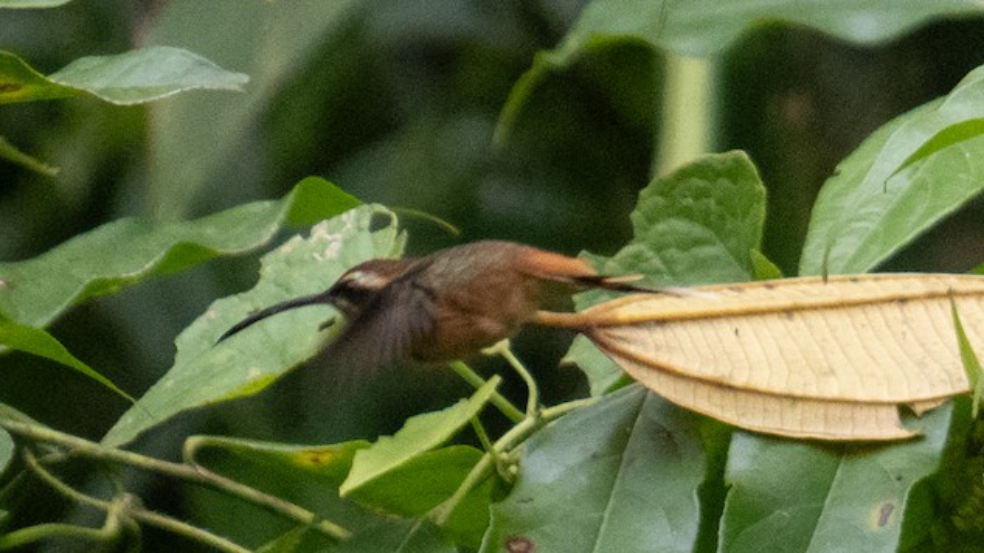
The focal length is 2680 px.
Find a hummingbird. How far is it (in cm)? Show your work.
Pixel: (444, 302)
Edge pixels: (221, 334), (644, 286)
Span in the image = √((644 - 221)² + (334 - 286)²) = 426 px
Physical span ≈ 9.4 cm
Distance = focal length · physical span / span in the image = 2680 · 9.4 / 426 = 59.1 cm
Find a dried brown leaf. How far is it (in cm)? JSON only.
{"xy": [918, 344], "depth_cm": 57.3}
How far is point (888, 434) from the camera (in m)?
0.557
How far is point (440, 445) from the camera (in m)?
0.588
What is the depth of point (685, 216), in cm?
63.0
